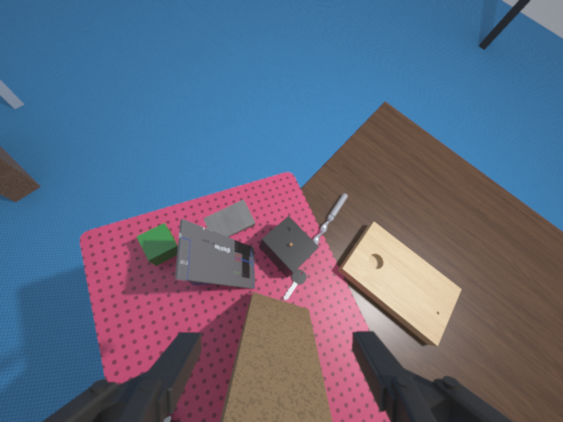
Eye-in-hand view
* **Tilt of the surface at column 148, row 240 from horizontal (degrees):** 0
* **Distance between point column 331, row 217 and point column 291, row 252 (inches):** 5.1
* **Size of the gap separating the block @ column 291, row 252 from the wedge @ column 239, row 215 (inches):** 1.3
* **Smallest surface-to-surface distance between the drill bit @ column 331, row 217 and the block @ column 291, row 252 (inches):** 0.5
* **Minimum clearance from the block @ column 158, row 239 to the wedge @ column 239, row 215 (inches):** 2.1
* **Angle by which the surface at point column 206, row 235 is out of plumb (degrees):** 34
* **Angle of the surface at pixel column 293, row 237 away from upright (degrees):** 90
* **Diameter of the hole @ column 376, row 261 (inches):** 1.1
